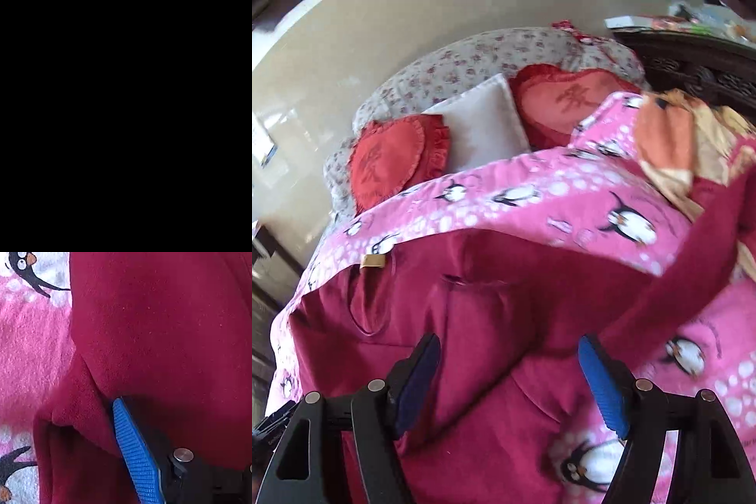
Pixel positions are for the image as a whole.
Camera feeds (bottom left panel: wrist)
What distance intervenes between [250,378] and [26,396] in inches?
4.50

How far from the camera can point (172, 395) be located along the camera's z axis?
120 millimetres

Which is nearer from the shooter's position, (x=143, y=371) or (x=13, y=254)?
(x=143, y=371)

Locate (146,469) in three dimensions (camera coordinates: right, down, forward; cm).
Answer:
(0.8, 3.0, 8.7)

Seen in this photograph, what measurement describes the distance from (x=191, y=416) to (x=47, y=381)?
7.5 cm

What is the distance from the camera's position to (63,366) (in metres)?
0.148

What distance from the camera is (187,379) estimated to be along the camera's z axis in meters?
0.121

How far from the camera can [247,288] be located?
191 mm

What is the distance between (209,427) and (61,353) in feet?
0.289

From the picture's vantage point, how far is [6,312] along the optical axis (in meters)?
0.143

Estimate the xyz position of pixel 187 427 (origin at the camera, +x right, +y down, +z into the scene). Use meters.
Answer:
(0.029, 0.023, 0.125)

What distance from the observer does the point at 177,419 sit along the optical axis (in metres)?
0.123

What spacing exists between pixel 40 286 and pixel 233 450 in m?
0.145

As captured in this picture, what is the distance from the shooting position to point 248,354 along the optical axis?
130 millimetres

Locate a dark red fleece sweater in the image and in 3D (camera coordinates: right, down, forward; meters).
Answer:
[201, 329], at (0.036, -0.021, 0.123)

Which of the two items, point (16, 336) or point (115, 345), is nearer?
point (115, 345)

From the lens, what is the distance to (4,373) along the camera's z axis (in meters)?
0.131
